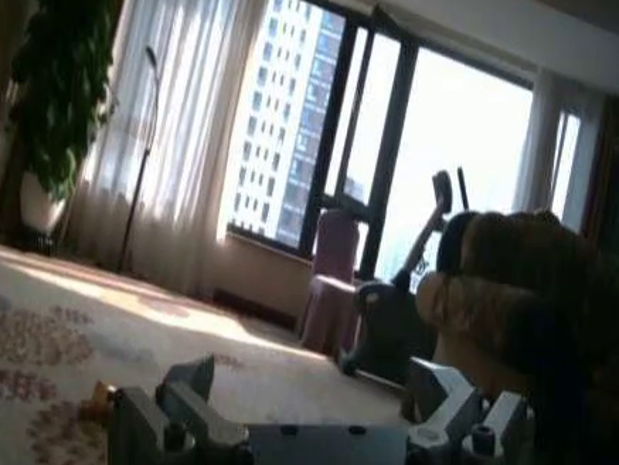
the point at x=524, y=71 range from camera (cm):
442
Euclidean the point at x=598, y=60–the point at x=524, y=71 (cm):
68
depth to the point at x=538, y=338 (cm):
157
